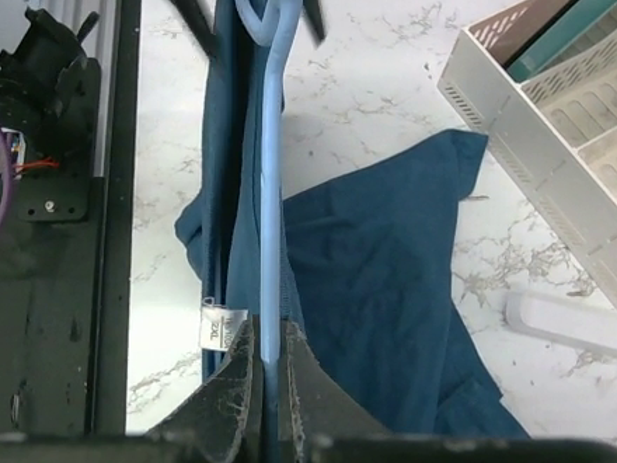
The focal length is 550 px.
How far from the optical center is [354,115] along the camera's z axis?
612 millimetres

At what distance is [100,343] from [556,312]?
1.397ft

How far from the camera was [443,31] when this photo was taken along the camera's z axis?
66.6 cm

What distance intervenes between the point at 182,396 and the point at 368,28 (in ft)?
1.523

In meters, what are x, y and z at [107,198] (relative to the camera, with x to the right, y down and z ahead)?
(-0.208, -0.034, 0.559)

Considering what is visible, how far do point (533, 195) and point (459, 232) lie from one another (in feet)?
0.283

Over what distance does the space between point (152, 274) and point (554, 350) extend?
0.390 meters

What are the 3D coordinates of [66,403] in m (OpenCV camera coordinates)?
(-0.217, 0.154, 0.471)

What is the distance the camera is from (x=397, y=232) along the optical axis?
1.749ft

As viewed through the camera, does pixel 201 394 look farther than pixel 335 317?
No

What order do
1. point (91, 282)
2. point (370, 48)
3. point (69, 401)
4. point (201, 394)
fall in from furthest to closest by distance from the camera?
point (370, 48), point (91, 282), point (69, 401), point (201, 394)

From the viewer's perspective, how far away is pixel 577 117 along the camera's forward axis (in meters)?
0.624

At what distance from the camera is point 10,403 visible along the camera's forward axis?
0.466m

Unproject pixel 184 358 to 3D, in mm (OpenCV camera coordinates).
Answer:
(-115, 117, 496)

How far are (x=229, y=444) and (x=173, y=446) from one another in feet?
0.130

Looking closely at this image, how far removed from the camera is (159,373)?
48.9 centimetres

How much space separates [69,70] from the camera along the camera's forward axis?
47.3cm

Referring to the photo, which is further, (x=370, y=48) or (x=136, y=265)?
(x=370, y=48)

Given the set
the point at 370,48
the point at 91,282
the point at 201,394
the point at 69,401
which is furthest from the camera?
the point at 370,48

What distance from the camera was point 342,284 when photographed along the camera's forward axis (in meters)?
0.524

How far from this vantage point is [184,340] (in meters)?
0.503

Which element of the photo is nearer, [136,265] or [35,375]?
[35,375]

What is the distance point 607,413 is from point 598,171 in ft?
0.816
